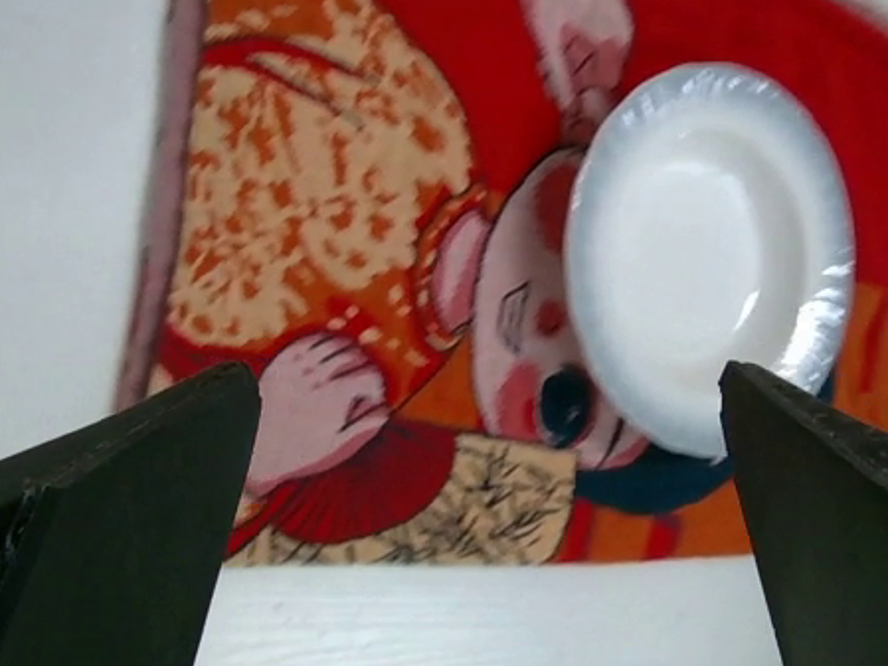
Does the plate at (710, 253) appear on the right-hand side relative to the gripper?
yep

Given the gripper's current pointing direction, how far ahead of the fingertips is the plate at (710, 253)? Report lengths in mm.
about 217 millimetres

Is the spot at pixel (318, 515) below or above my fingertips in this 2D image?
below

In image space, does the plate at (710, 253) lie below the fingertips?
nope

